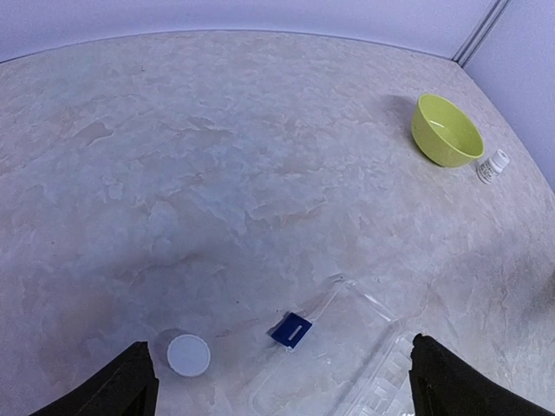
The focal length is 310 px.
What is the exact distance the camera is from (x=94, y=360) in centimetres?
16.9

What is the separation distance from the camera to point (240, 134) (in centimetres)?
30.5

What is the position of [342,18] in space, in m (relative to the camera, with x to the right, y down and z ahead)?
(0.119, -0.355, 0.490)

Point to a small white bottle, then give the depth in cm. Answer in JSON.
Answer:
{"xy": [492, 166], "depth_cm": 36.2}

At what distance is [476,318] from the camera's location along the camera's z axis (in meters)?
0.264

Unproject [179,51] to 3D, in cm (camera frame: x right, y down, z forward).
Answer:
(-13.3, -20.9, 35.8)

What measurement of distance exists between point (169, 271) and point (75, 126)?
0.187 m

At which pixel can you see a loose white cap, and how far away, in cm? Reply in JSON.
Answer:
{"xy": [189, 355], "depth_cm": 18.1}

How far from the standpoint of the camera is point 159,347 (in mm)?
188

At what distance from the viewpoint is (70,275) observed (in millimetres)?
194

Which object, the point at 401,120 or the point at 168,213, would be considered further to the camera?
the point at 401,120

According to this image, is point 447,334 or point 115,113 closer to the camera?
point 447,334

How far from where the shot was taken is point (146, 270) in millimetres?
214

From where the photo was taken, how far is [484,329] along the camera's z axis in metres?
0.259

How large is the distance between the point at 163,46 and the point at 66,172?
22.9 cm

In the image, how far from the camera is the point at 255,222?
0.850 feet

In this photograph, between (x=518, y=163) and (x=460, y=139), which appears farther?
(x=518, y=163)

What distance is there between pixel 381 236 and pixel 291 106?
0.182 metres

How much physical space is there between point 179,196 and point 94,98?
168 mm
